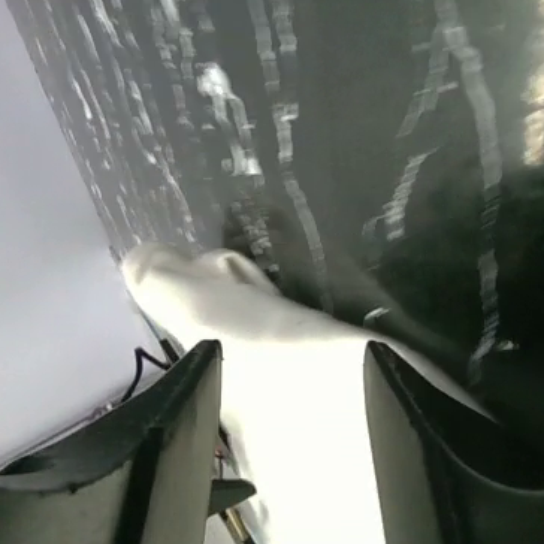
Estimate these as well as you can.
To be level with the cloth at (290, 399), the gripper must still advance two centimetres.
